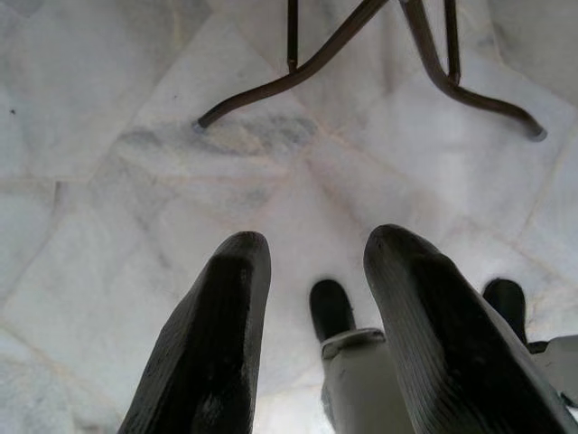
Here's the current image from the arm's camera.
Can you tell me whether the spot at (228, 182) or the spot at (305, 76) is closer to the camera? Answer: the spot at (305, 76)
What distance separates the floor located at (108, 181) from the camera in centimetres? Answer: approx. 74.0 centimetres
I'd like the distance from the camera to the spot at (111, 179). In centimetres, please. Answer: approx. 74.0 centimetres
